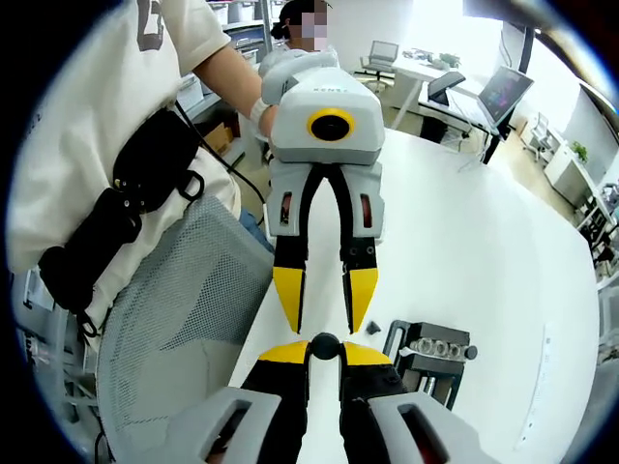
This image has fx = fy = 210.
- Guess how far the surface at <396, 155> is from the lens. In mm, please. Tell me briefly.
- 439mm from the camera.
- How far from the surface at <396, 155> is the surface at <447, 219> in mm? Tell me briefly.
- Best guess: 205mm.
- What distance is the surface at <234, 391> from the camera at in mm? Tell me briefly.
- About 52mm.
- The surface at <447, 219> and the surface at <384, 94>: which is further from the camera? Tell me briefly.
- My answer is the surface at <384, 94>.
- Find the distance between the surface at <384, 94> and the surface at <238, 273>. In mm, please. Tell me briefly.
- About 3419mm apart.
- Give the depth of the surface at <238, 273> relative to the camera. In mm, please. Tell me briefly.
- About 275mm from the camera.
